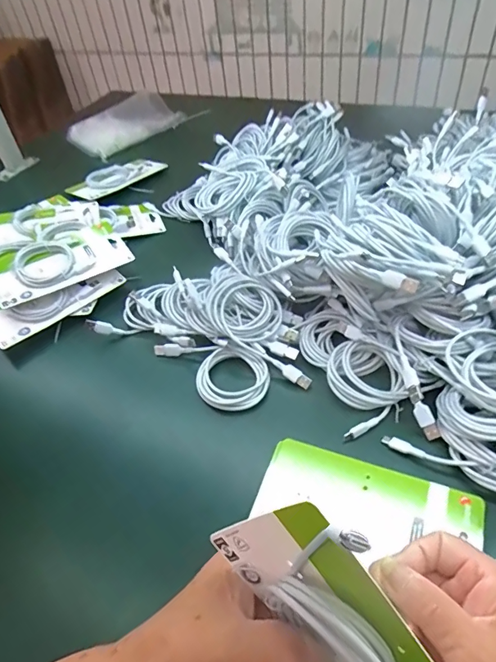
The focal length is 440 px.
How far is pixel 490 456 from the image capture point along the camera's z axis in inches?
15.21

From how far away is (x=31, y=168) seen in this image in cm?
90.9

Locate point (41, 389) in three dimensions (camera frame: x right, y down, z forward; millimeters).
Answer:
(-290, 82, 619)

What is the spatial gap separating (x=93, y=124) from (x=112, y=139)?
0.049 metres

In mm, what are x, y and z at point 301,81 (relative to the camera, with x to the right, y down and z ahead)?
(159, -746, 1323)

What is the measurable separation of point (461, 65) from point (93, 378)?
1218 mm

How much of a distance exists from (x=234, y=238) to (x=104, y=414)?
0.341m

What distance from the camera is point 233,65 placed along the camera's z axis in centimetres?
133.2

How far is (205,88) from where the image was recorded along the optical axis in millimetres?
1413

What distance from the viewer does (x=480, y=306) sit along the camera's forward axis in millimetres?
445

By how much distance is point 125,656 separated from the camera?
0.819 ft

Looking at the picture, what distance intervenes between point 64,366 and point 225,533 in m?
0.422

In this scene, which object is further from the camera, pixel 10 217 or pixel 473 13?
pixel 473 13

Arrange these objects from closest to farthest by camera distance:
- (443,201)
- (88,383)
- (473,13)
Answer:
(443,201)
(88,383)
(473,13)

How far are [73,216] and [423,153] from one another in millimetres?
531

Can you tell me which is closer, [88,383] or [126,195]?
[88,383]

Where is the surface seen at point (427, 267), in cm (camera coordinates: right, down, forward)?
(16.4, -5.8, 40.6)

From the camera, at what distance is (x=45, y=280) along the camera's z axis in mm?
584

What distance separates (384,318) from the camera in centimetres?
48.4

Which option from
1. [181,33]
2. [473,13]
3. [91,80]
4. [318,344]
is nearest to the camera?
[318,344]

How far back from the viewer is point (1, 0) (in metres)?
1.031

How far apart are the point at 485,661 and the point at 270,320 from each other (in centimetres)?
35.9

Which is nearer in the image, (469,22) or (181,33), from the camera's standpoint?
(469,22)
